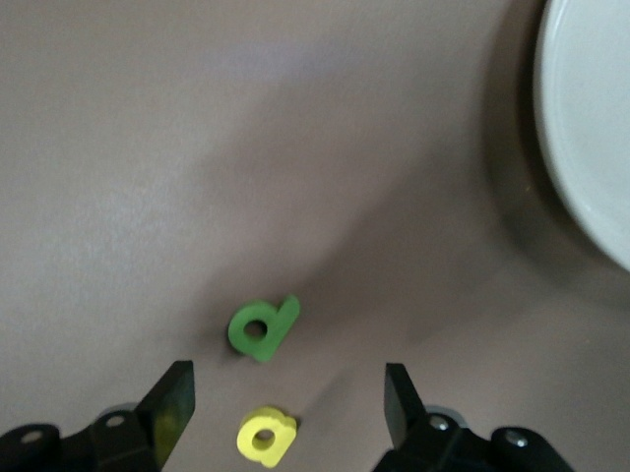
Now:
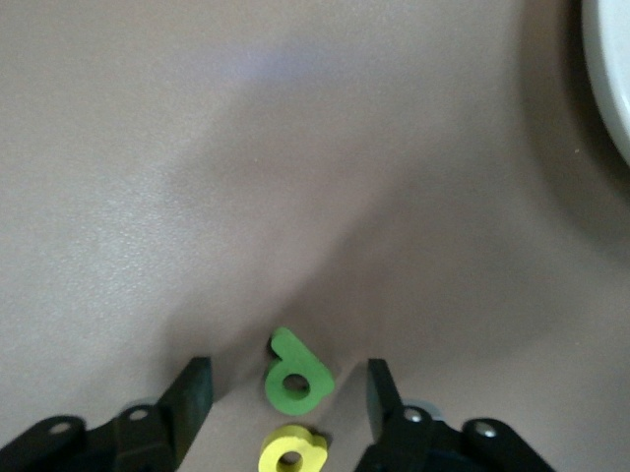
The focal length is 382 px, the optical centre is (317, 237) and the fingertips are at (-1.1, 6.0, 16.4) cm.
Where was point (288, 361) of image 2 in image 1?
[276, 342]
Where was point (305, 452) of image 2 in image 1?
[277, 431]
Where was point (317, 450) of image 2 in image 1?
[287, 430]
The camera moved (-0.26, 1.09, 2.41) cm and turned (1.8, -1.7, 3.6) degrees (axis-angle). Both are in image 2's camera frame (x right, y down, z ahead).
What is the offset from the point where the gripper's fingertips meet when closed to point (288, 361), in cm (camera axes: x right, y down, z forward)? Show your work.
Match in image 1: (276, 342)
Lens distortion: small
Without the rotation = (276, 342) rotated by (-1.8, 1.7, -3.6) degrees = (294, 357)
Parallax in x = 294 − 288 = 6 px, too small to triangulate
Depth ≈ 14.8 cm
Right of the camera = (x − centre x) × depth / focal length = (288 − 317) × 14.8 / 382 = -1.1 cm
Down from the camera = (y − centre y) × depth / focal length = (361 − 237) × 14.8 / 382 = 4.8 cm
From the fingertips = (right, down, depth) − fingertips = (-1.1, 4.8, 14.8) − (-1.1, 6.0, 16.4) = (0.0, -1.2, -1.6) cm
Is that point where the fingertips would close? maybe
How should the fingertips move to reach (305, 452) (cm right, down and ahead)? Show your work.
Match in image 1: (277, 431)
Lens distortion: small
Without the rotation = (277, 431) rotated by (-1.8, 1.7, -3.6) degrees = (301, 448)
Parallax in x = 301 − 305 = -4 px, too small to triangulate
Depth ≈ 15.3 cm
Right of the camera = (x − centre x) × depth / focal length = (305 − 317) × 15.3 / 382 = -0.5 cm
Down from the camera = (y − centre y) × depth / focal length = (452 − 237) × 15.3 / 382 = 8.6 cm
From the fingertips = (right, down, depth) − fingertips = (-0.5, 8.6, 15.3) − (-1.1, 6.0, 16.4) = (0.6, 2.6, -1.1) cm
Is that point where the fingertips would close? no
